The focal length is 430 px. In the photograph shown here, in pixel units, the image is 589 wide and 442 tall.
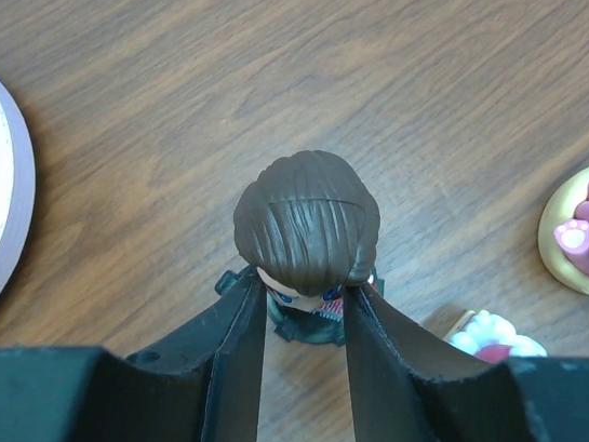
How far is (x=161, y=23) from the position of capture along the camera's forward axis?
236 mm

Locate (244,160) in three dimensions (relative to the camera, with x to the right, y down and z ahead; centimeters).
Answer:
(-2.5, -3.0, 21.6)

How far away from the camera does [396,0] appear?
0.228m

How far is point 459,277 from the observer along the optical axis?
195 millimetres

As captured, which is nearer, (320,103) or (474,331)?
(474,331)

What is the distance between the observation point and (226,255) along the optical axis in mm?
206

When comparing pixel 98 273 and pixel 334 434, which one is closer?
pixel 334 434

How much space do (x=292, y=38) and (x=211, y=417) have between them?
0.208 metres

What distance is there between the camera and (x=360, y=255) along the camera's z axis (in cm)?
11.6

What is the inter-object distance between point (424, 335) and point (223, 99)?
0.174 metres

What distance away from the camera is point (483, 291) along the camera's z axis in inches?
7.59

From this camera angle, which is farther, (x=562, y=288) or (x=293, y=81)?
(x=293, y=81)

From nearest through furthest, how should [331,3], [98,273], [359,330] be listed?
[359,330]
[98,273]
[331,3]

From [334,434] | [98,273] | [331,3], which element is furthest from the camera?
[331,3]

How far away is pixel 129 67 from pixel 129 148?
4.6cm

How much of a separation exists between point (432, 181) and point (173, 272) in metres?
0.133

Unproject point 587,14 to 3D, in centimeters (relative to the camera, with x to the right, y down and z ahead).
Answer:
(15.4, -10.9, 21.8)

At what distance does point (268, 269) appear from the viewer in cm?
11.3

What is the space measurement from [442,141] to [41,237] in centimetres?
20.6

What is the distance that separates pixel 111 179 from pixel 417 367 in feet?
0.635

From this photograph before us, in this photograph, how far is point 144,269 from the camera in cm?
20.8

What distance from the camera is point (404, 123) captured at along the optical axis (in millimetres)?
213

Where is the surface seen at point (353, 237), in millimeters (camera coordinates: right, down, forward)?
(16, 4, 114)
